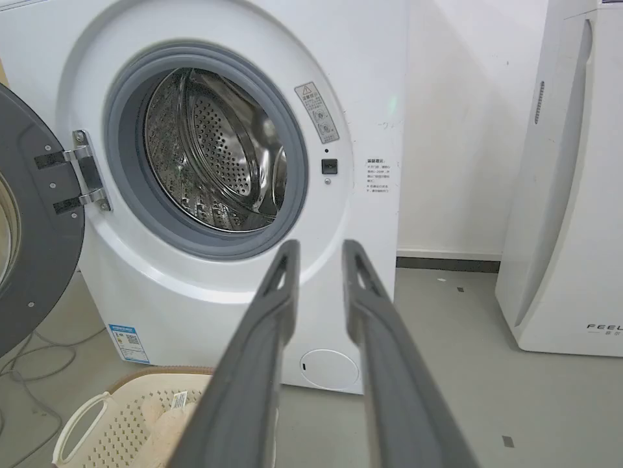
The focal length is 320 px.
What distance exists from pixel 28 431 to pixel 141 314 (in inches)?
13.17

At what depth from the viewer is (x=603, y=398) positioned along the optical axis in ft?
1.962

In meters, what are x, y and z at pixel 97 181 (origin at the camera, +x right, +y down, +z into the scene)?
(-0.366, -0.090, 0.546)

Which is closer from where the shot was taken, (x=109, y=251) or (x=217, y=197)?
(x=109, y=251)

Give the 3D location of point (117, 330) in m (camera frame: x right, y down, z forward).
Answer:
(-0.425, 0.211, 0.698)

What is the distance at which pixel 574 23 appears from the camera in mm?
476

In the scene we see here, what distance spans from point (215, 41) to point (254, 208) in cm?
55.9

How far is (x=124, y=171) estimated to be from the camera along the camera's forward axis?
53.7cm

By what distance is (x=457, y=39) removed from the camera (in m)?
0.766

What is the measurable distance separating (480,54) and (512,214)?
15.90 inches

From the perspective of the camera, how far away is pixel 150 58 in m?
0.440

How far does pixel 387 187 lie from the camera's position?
43.0cm

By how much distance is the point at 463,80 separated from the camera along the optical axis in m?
0.799

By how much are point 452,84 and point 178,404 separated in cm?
93.6

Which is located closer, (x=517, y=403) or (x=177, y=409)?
(x=177, y=409)

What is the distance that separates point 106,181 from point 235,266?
0.264 metres

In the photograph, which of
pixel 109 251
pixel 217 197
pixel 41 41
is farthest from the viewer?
pixel 217 197

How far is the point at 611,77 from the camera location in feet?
1.446

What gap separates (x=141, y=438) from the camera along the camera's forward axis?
0.567m

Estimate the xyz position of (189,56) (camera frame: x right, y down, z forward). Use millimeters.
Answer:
(-164, -239, 425)

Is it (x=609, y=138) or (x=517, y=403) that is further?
(x=517, y=403)

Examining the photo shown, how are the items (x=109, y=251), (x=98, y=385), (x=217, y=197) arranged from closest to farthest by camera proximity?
(x=109, y=251)
(x=98, y=385)
(x=217, y=197)

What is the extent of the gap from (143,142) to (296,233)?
12.94 inches
